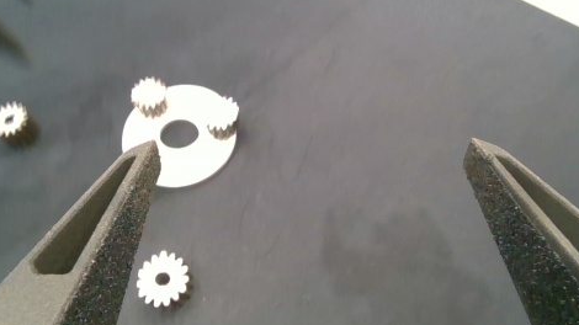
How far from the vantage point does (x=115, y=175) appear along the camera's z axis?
0.335ft

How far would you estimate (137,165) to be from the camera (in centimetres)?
10.7

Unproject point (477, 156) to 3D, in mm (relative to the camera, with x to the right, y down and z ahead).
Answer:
(55, -2, 120)

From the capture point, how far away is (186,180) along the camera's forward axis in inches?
18.19

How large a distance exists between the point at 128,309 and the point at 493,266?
383mm

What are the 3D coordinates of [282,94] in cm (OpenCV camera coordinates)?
(-1.0, -9.0, 53.3)

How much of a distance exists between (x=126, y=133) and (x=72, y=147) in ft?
0.228

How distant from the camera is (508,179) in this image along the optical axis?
104mm

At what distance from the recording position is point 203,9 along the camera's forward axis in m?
0.610

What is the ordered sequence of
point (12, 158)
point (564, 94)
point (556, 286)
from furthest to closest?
point (564, 94), point (12, 158), point (556, 286)

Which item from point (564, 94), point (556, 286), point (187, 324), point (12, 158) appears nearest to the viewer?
point (556, 286)

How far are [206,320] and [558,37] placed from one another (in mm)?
613

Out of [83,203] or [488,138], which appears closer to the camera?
[83,203]

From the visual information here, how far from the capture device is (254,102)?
1.723 feet

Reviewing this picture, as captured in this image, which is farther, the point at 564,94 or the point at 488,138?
the point at 564,94

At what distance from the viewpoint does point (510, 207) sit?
0.102 metres

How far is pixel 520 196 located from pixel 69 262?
0.105 meters

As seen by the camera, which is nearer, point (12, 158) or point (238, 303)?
point (238, 303)

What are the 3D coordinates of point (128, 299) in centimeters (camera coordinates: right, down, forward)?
(-16.6, 14.2, 40.2)

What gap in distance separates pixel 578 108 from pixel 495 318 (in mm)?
309

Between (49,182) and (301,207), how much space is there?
300 mm

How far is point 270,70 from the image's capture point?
0.552 m

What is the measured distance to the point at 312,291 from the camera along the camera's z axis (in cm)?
41.2
